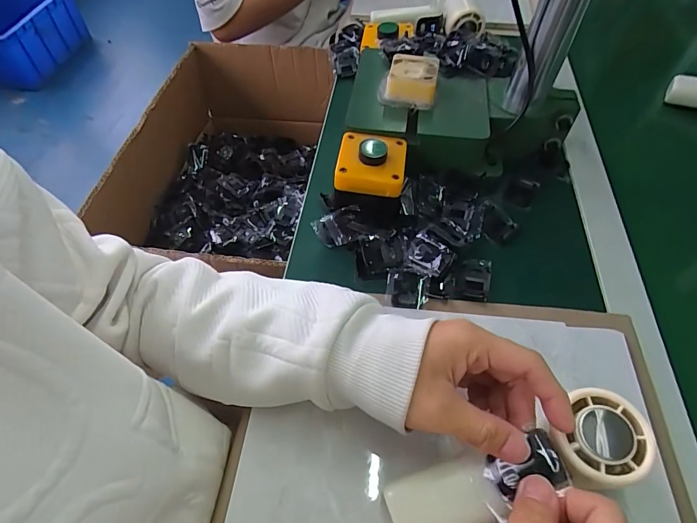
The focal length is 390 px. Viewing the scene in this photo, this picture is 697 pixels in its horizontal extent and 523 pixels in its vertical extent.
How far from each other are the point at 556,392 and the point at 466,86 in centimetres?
35.9

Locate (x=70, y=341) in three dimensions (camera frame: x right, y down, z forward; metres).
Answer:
(-0.140, 0.040, 0.197)

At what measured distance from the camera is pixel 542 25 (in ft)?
1.214

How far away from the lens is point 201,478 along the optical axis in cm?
27.2

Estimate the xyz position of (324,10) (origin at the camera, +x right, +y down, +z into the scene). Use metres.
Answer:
(-0.051, -0.531, 0.827)

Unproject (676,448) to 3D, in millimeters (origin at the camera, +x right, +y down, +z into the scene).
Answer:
(245, 139, 292)

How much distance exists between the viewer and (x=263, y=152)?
784mm

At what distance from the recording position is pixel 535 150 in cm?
46.0

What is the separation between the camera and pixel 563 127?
1.440ft

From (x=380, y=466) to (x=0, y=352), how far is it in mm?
230

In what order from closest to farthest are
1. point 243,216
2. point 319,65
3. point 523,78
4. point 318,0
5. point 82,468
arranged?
point 82,468 → point 523,78 → point 243,216 → point 319,65 → point 318,0

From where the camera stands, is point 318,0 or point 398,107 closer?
point 398,107

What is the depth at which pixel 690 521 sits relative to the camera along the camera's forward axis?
0.264 m

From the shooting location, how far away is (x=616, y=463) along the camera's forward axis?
23.1cm

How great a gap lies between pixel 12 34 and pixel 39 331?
241.1 centimetres

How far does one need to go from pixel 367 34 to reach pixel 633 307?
44.7cm

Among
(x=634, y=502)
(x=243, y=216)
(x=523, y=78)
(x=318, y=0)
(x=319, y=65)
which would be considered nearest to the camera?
(x=634, y=502)

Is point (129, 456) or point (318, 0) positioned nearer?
point (129, 456)

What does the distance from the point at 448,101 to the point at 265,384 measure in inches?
14.51

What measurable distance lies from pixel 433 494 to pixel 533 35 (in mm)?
411

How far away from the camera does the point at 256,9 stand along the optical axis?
0.705m

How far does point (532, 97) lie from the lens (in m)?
0.424
